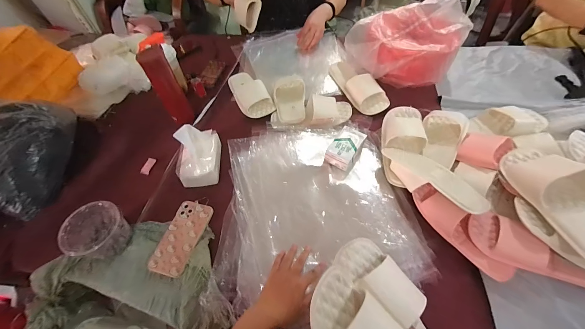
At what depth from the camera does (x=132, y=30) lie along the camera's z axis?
153.9cm

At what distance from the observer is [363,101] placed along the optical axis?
769 millimetres

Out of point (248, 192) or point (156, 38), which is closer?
point (248, 192)

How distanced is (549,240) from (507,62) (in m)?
0.641

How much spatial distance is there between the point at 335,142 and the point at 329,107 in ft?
0.460

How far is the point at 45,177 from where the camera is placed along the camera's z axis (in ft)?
2.116

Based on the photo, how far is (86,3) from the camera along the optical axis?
4.935 ft

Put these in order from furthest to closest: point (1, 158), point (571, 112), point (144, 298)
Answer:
point (571, 112)
point (1, 158)
point (144, 298)

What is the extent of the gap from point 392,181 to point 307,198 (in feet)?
0.671

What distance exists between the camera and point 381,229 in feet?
1.764

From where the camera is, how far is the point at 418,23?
0.757m

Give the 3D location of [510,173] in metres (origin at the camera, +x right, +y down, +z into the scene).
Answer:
(0.445, 0.019, 0.532)

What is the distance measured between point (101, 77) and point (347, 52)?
2.604 ft

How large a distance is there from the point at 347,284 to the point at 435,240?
0.835ft

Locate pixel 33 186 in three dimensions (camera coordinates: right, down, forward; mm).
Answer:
(-613, 53, 616)

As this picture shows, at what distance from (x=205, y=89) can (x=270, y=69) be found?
0.236 m

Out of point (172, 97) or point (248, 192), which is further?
point (172, 97)

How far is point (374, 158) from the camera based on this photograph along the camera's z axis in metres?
0.664

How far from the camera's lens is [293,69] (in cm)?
91.9

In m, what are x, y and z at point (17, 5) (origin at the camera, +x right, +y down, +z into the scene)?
(-1.826, -1.056, 1.728)

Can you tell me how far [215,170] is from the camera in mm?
633

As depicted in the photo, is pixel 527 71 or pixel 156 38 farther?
pixel 527 71

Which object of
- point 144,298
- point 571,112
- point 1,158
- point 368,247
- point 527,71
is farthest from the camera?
point 527,71
